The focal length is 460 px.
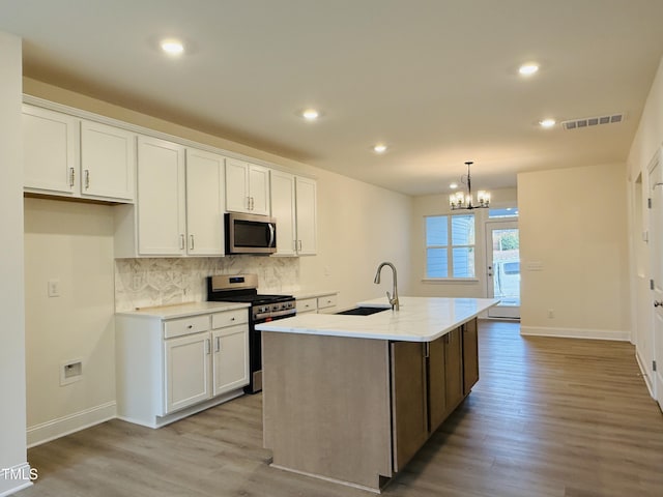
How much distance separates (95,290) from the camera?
3.59 meters

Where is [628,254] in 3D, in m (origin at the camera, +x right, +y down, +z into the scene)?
(4.14, 0.08, 6.42)

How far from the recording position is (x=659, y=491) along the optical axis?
239 cm

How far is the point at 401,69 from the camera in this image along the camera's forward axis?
3.16 m

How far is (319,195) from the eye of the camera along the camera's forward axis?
6406mm

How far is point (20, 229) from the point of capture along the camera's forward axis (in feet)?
8.56

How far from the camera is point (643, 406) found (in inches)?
146

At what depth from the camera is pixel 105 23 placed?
8.13ft

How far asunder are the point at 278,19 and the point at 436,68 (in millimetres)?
1208

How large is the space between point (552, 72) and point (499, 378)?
2.91 meters

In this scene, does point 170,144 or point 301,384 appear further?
point 170,144

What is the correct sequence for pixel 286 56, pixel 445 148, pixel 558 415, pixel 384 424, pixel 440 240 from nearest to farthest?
1. pixel 384 424
2. pixel 286 56
3. pixel 558 415
4. pixel 445 148
5. pixel 440 240

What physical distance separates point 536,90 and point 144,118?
3.28 meters

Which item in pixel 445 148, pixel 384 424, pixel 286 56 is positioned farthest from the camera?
pixel 445 148

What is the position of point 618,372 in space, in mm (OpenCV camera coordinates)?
(2994, 1289, 4789)

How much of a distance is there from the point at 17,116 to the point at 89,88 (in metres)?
0.91

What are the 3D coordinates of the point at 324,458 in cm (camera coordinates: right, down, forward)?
(-4, 119, 260)

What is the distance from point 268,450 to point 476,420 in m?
1.57

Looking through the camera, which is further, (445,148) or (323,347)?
(445,148)

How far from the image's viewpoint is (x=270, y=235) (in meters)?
4.84

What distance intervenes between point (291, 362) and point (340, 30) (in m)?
1.94

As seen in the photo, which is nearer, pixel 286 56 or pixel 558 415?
pixel 286 56

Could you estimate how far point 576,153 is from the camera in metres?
5.89
